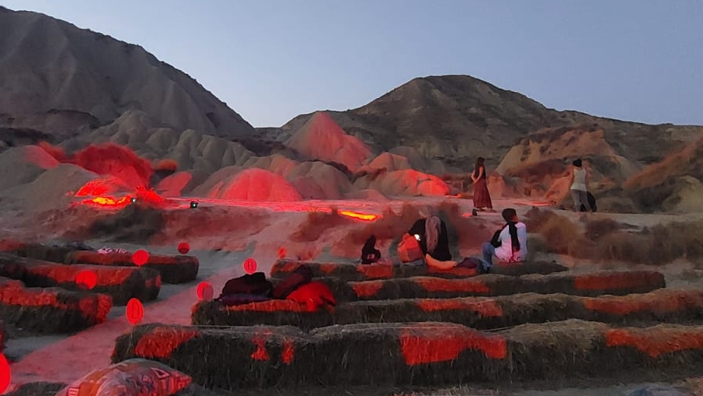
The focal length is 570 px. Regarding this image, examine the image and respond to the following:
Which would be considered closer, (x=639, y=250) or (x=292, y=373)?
(x=292, y=373)

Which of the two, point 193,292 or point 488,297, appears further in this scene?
point 193,292

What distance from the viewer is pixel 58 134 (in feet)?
179

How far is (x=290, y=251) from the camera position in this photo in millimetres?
13043

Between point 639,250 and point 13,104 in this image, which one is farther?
point 13,104

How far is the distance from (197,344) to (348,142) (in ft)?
123

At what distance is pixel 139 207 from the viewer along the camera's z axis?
16067 millimetres

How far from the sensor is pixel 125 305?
8184mm

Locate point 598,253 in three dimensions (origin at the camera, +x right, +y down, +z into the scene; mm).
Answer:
(5007, 1104, 11644)

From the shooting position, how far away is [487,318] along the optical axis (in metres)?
6.39

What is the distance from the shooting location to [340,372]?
5.07m

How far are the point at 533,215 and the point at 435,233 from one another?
6349 millimetres

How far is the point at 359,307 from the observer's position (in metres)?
6.40

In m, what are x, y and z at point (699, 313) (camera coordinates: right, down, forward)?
(4.30, 1.42, 7.15)

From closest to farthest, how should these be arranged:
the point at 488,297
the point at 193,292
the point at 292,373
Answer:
1. the point at 292,373
2. the point at 488,297
3. the point at 193,292

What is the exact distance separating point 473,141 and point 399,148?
1175 inches

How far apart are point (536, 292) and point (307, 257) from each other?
5.93m

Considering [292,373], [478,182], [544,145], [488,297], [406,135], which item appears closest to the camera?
[292,373]

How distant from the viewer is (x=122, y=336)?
16.6 ft

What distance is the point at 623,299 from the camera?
22.9 ft

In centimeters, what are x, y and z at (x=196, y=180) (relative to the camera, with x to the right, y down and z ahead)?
(-817, -93, 2981)

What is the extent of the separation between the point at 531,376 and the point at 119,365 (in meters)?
3.61

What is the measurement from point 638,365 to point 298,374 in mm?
3244
